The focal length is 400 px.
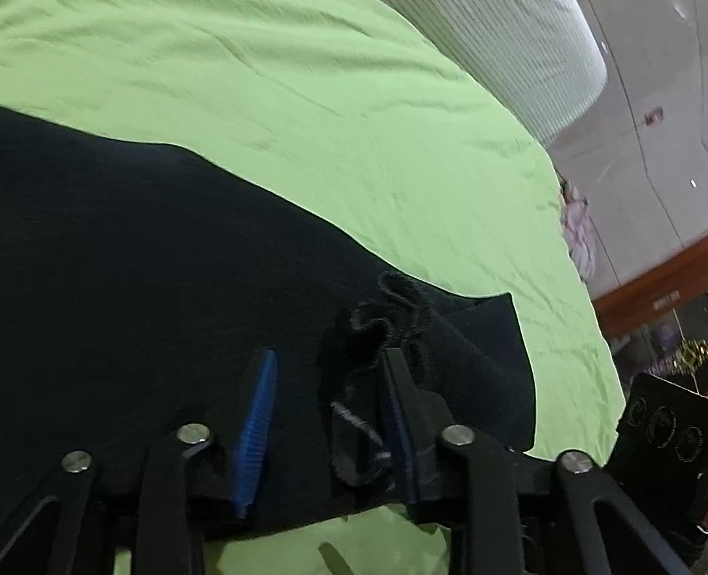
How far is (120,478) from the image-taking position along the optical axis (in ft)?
0.210

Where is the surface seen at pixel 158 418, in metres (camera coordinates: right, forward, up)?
(-0.061, 0.112, -0.043)

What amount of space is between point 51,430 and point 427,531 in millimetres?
171

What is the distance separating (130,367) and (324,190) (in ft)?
0.531

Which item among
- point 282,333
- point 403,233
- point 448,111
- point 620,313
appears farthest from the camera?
point 620,313

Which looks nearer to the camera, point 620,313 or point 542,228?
point 542,228

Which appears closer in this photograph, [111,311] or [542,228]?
[111,311]

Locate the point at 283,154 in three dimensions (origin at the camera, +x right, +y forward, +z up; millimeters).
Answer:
(-42, 228, 80)

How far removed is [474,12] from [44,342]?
0.732 meters

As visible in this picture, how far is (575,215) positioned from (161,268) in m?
1.476

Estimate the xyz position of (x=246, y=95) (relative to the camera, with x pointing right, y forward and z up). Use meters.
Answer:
(-0.068, 0.228, 0.122)

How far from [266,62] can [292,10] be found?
0.123 meters

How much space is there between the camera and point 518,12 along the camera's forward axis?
1.867 ft

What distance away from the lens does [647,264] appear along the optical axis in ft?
5.541

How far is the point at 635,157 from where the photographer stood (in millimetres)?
1450

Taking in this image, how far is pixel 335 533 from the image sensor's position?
0.142m

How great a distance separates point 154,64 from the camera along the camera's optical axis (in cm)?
18.3

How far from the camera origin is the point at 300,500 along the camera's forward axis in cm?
13.2

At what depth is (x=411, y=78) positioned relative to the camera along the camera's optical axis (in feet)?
1.538

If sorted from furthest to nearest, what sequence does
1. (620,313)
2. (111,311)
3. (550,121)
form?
1. (620,313)
2. (550,121)
3. (111,311)

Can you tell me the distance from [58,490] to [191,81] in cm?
22.0

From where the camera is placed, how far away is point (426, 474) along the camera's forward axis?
0.242 feet

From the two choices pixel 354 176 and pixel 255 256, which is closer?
pixel 255 256
